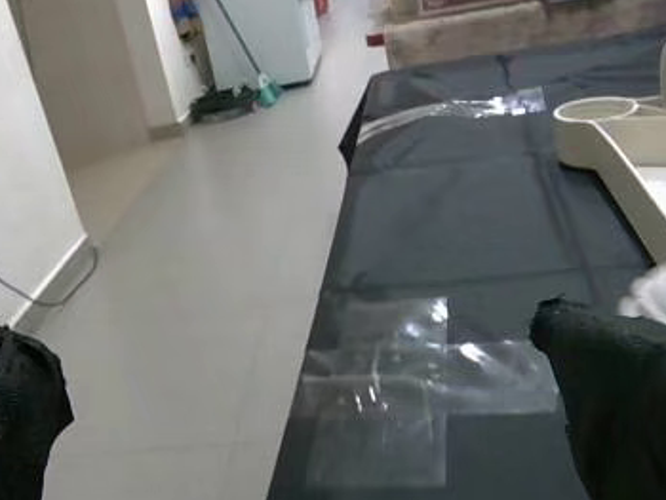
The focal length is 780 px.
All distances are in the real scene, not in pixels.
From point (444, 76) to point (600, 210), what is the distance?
0.403 m

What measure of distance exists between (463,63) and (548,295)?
1.790 feet

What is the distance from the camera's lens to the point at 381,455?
32.3 cm

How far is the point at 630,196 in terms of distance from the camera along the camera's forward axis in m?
0.476

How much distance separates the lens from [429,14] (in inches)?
47.95

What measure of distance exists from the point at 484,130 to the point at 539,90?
0.335ft

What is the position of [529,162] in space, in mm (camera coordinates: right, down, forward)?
(144, -64, 592)

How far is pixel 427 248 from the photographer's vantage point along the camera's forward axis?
49.4 centimetres

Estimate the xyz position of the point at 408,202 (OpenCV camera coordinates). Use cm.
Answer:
(5.2, -3.4, 56.3)

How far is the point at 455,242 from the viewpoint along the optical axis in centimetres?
49.3

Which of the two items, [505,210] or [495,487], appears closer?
[495,487]

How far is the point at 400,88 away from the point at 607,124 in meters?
0.354

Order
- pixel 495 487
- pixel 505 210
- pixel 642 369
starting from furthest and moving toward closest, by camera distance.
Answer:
1. pixel 505 210
2. pixel 495 487
3. pixel 642 369

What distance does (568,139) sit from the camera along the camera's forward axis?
0.564 metres

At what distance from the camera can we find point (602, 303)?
0.403 meters

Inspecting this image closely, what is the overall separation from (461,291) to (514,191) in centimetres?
14.1

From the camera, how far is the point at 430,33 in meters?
1.191

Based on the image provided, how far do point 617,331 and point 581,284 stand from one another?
1.124 ft

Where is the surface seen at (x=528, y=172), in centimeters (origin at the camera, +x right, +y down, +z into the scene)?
(13.8, -5.6, 57.4)

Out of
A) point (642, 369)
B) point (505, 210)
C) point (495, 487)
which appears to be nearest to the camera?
point (642, 369)

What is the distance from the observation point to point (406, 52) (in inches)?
47.28

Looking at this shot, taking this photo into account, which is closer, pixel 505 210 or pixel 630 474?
pixel 630 474
